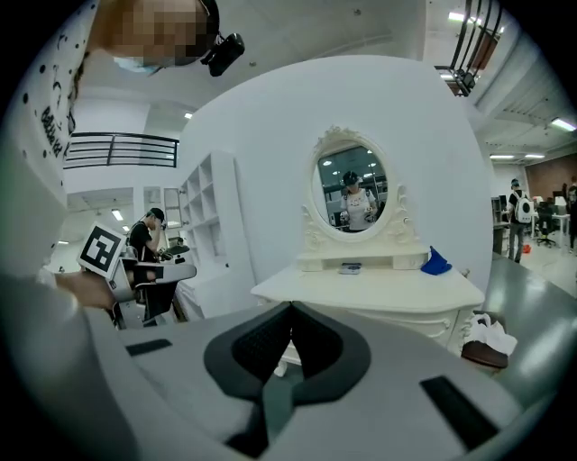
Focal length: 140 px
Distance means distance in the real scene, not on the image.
A straight line from the spot at column 210, row 165 to the spot at column 242, row 210 would be 59.0cm long.
Measured from the camera, the closer of the spot at column 356, row 235 and the spot at column 210, row 165 is the spot at column 356, row 235.
The spot at column 242, row 210 lies at roughly 129.8cm from the camera.
